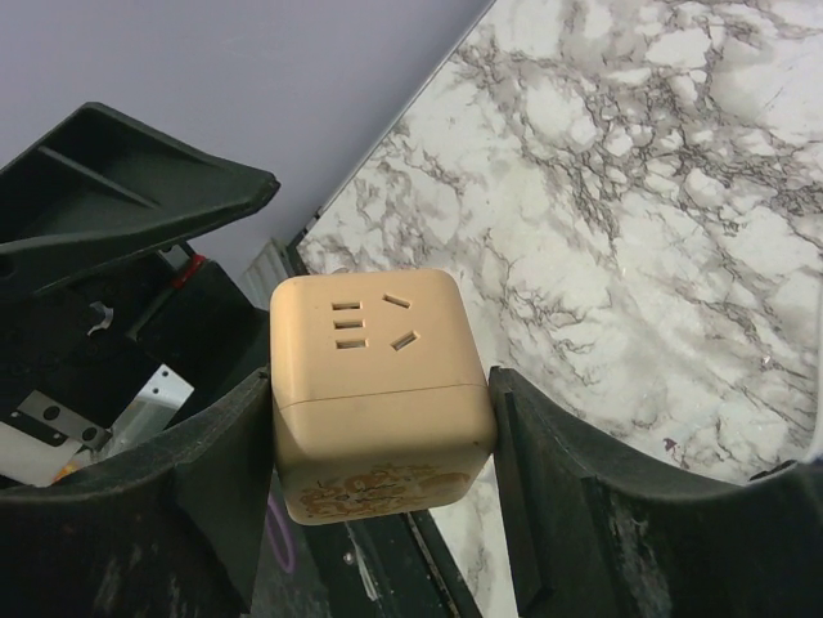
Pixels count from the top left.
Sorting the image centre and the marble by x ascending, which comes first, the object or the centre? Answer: the centre
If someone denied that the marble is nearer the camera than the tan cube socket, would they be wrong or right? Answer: right
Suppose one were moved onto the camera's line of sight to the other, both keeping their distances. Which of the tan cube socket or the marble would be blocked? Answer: the marble
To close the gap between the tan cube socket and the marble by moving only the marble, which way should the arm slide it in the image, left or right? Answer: left
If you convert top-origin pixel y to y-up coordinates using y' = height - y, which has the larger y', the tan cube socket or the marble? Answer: the marble
